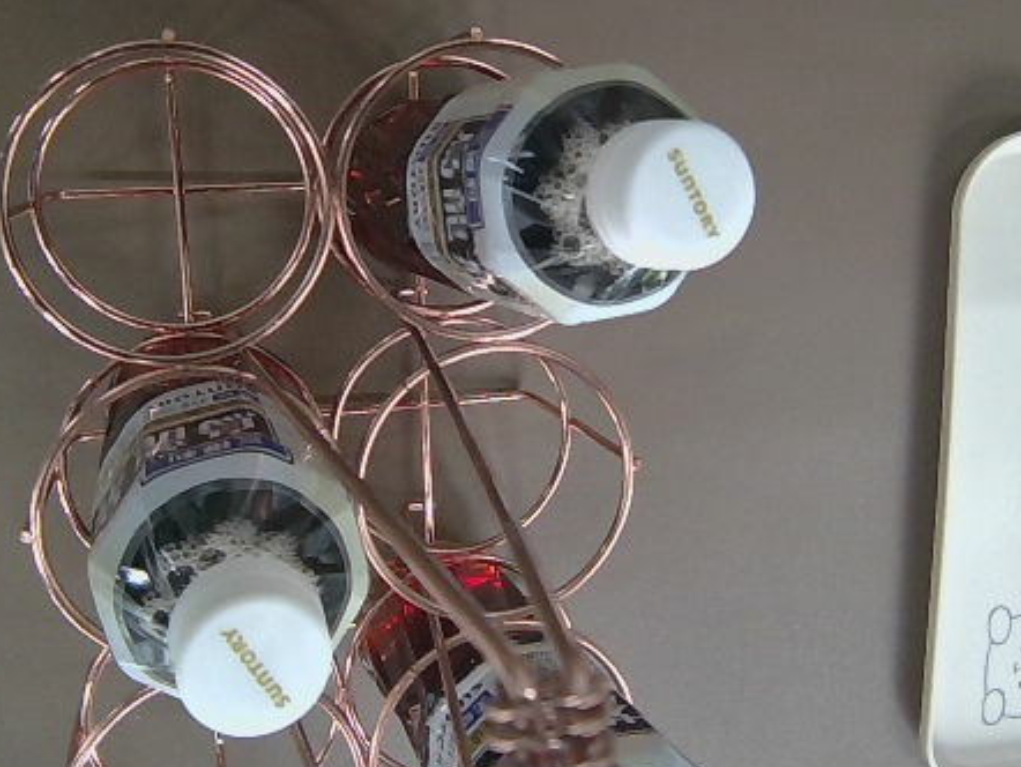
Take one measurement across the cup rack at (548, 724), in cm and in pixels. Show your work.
Physical span ≈ 22.9 cm
Edge pixels: (45, 463), (629, 440)
Span in pixels = √((629 - 45)² + (463 - 440)²) = 584 px
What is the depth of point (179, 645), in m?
0.205
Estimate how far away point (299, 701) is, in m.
0.209
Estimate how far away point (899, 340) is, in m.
0.466
